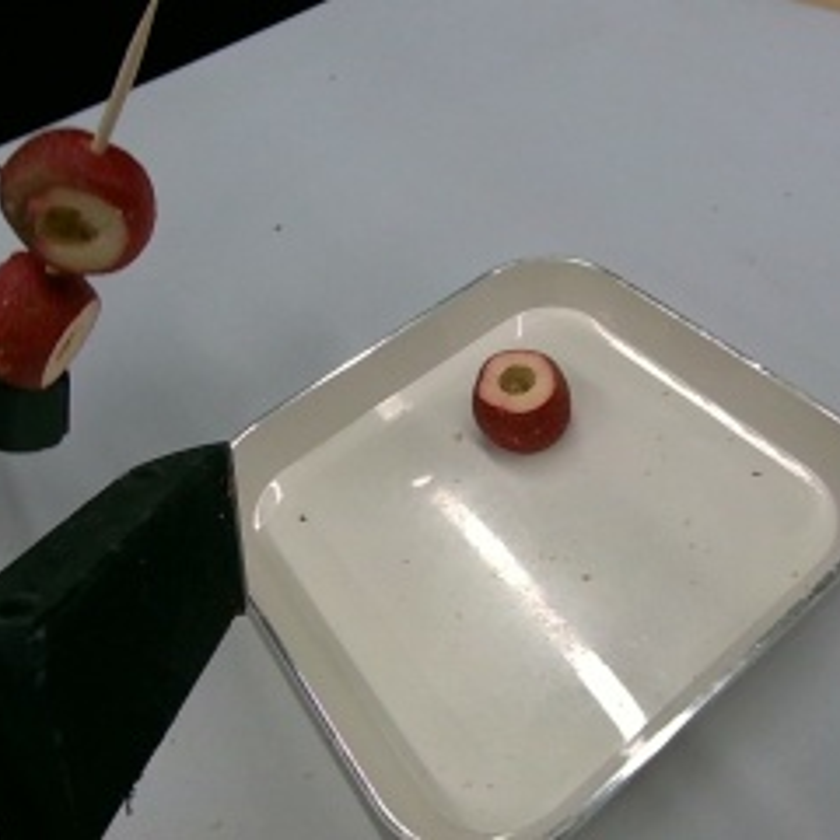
what is distance of the shallow white tray to the camera
(Unit: mm)
203 millimetres

Kindly provide the distance between the red cored fruit at x=519, y=397 and the shallow white tray at x=516, y=603. (Unit: mm)
59 millimetres

The red cored fruit at x=519, y=397 width? (Unit: mm)
28 millimetres

